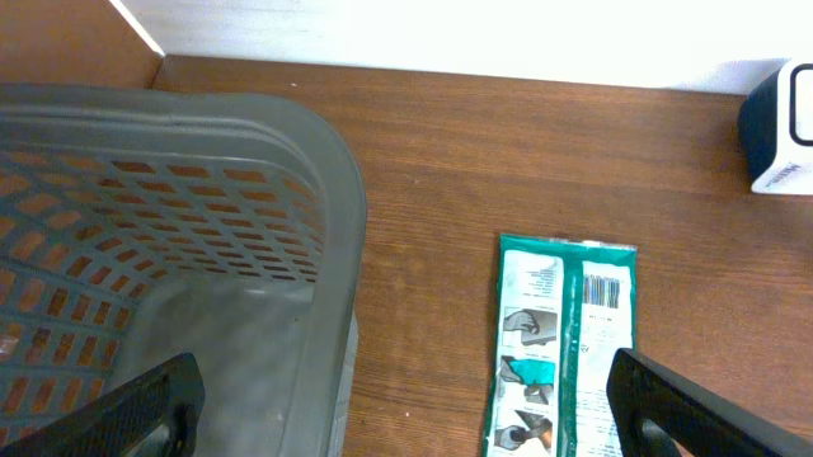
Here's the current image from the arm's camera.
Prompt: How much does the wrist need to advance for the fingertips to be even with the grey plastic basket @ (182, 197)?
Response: About 178 mm

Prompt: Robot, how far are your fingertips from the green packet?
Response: About 366 mm

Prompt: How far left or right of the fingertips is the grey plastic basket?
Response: Left 147 mm

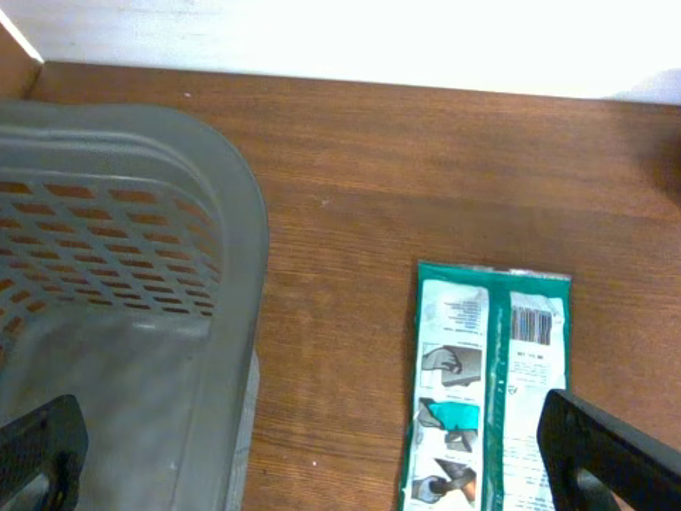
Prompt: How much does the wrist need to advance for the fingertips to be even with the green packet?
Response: About 282 mm

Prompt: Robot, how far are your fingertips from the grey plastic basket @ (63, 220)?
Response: About 232 mm

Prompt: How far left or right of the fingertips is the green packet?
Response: Right 161 mm

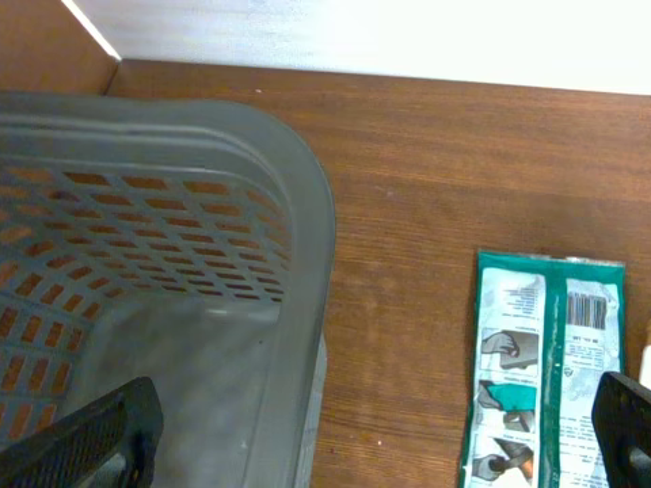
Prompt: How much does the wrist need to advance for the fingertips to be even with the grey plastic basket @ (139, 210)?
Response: About 177 mm

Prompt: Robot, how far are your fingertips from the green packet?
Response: About 367 mm

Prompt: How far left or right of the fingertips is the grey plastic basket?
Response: Left 146 mm

